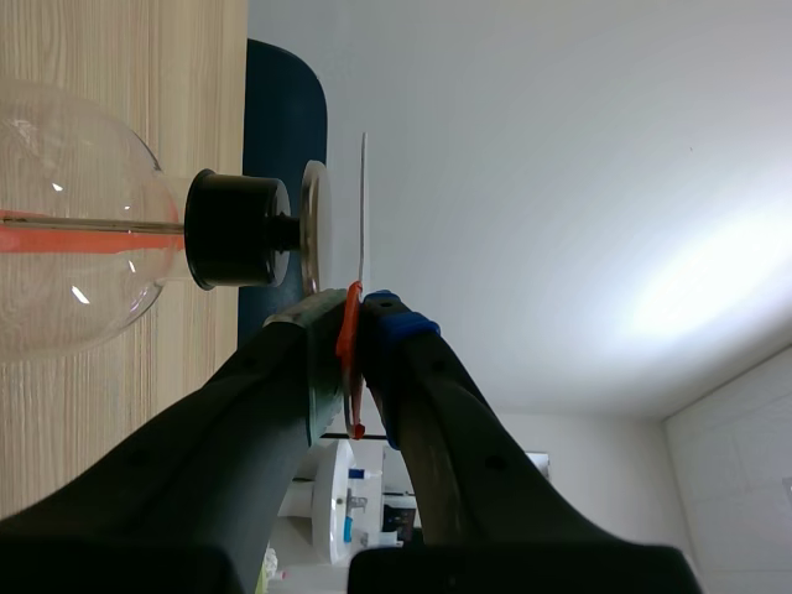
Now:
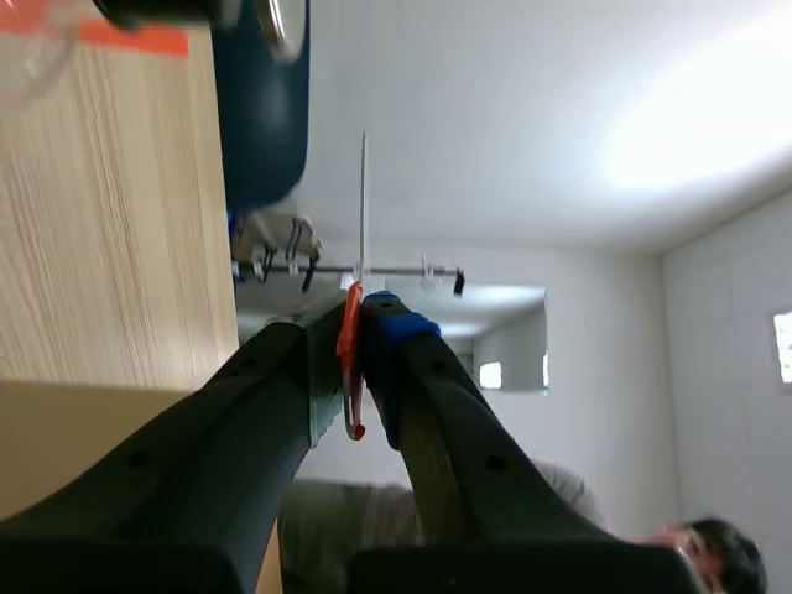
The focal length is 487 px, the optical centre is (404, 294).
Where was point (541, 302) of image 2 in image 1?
[546, 469]
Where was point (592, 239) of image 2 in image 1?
[591, 403]
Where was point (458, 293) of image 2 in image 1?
hidden
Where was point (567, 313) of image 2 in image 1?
[574, 482]
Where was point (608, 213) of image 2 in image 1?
[604, 377]
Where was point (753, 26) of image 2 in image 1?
[706, 217]
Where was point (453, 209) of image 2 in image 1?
hidden
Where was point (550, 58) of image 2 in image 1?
[534, 241]
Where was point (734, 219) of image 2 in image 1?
[729, 382]
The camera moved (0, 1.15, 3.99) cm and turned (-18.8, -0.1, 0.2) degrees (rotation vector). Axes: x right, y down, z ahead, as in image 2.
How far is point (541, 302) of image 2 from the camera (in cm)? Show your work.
Match in image 1: (546, 469)
Lens distortion: small
Corrected for the turn = (546, 469) rotated by (18.8, 0.1, -0.2) degrees = (539, 302)
Parallax in x = 539 - 541 = -2 px, too small to triangulate
Depth: about 254.4 cm
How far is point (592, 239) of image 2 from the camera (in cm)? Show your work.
Match in image 1: (591, 403)
Lens distortion: small
Corrected for the turn = (591, 403) rotated by (18.8, 0.1, -0.2) degrees = (589, 241)
Parallax in x = 589 - 592 = -3 px, too small to triangulate
Depth: about 239.8 cm
